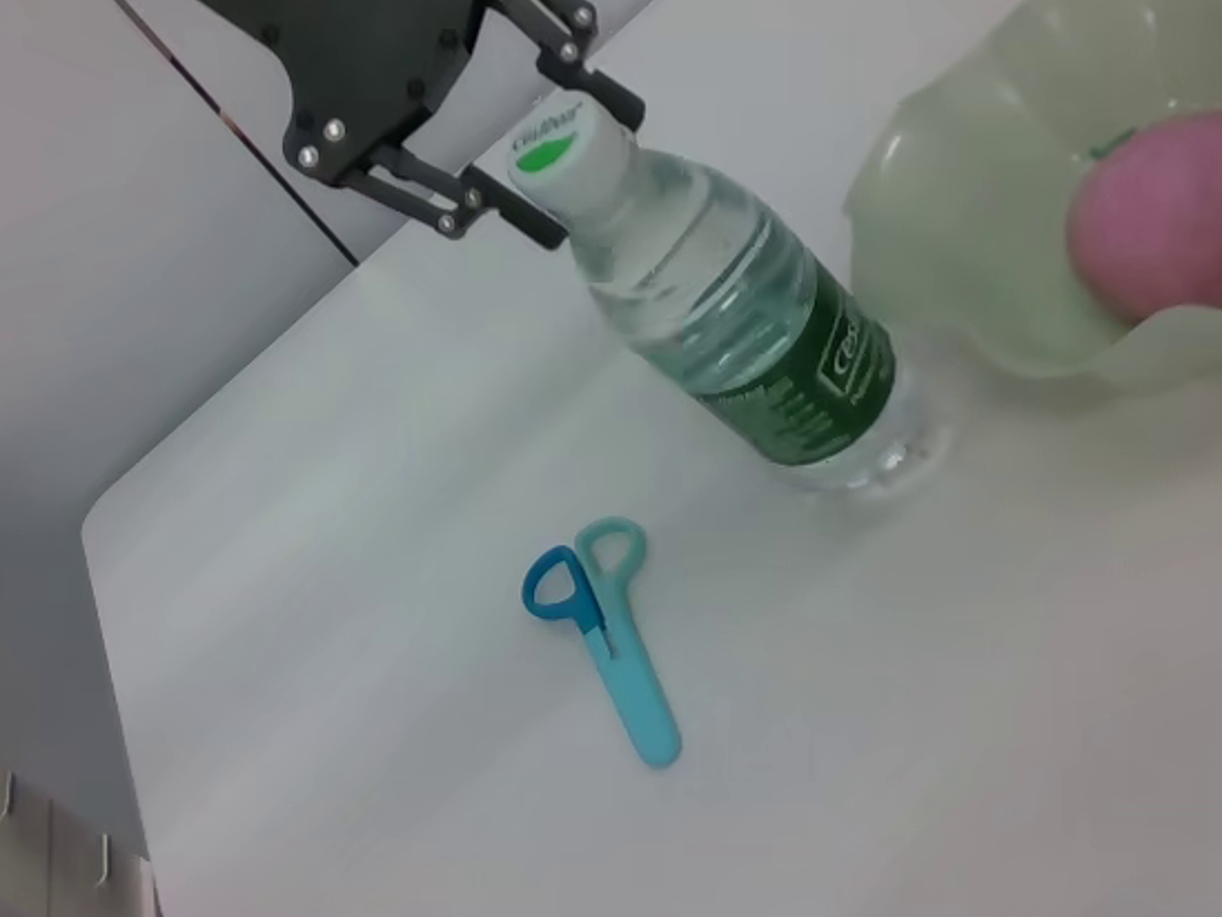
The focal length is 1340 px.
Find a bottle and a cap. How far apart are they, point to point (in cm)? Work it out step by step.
Bottle: at (697, 274), depth ≈ 38.7 cm
Cap: at (573, 152), depth ≈ 36.5 cm
Offset in the image plane ≈ 4.7 cm
Depth offset = 38.7 - 36.5 = 2.2 cm
Total distance = sqrt(offset in the image plane^2 + depth offset^2) = sqrt(4.7^2 + 2.2^2) = 5.2 cm
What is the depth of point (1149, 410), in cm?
41.3
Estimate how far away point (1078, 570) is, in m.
0.388
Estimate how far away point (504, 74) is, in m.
0.865
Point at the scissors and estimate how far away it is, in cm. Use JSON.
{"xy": [597, 604], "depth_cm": 49.1}
